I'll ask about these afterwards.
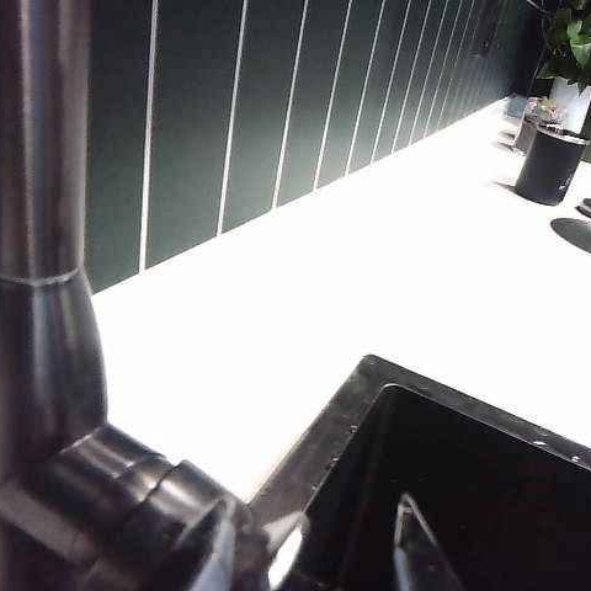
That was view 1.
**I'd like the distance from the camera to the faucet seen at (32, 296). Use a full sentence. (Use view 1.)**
The faucet seen at (32, 296) is at a depth of 0.14 metres.

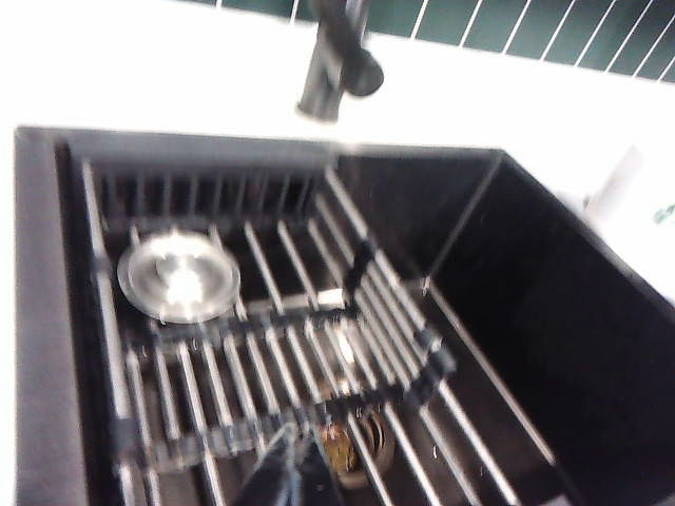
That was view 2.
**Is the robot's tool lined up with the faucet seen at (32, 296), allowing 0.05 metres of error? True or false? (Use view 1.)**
false

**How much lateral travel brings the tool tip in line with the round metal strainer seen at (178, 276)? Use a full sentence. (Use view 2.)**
In the left-right direction, the round metal strainer seen at (178, 276) is displaced from the claw by 0.12 metres to the left.

